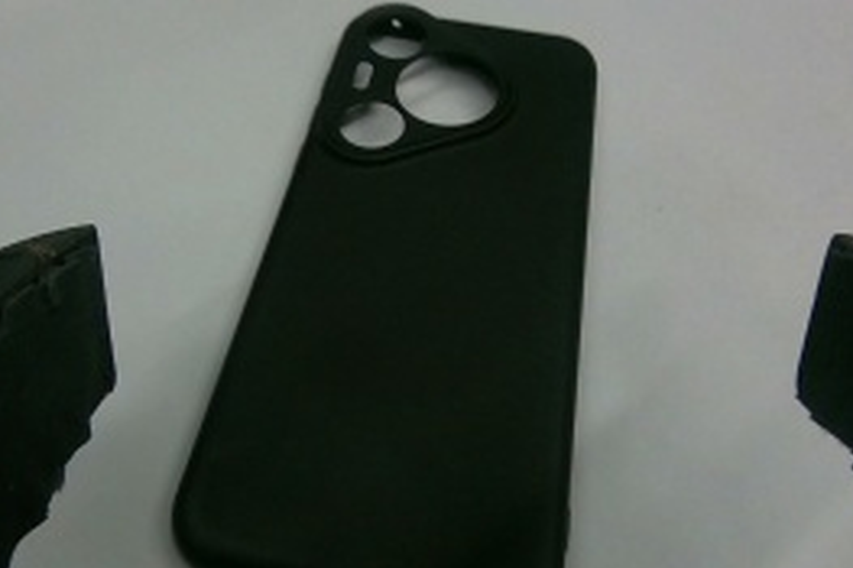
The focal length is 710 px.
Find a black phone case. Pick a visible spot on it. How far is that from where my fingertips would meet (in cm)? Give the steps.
Where the fingertips would meet: pixel (449, 277), depth ≈ 11.4 cm
Black phone case: pixel (377, 481), depth ≈ 14.1 cm
Forward = object depth - fingertip depth = 14.1 - 11.4 = 2.7 cm
Right of the fingertips ≈ -1.2 cm
Down from the fingertips ≈ 4.3 cm
Total distance = √(forward² + right² + down²) = √(2.7² + (-1.2)² + 4.3²) = 5.2 cm
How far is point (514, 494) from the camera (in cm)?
14.0
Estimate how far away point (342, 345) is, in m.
0.157
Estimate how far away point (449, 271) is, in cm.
16.8
